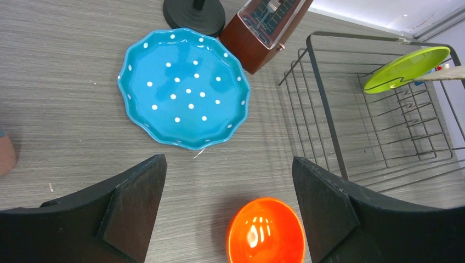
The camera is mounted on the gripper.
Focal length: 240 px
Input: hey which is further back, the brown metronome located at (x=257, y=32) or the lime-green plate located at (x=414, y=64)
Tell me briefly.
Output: That's the lime-green plate.
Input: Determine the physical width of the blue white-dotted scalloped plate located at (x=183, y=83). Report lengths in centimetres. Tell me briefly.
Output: I'd say 19.1 cm.
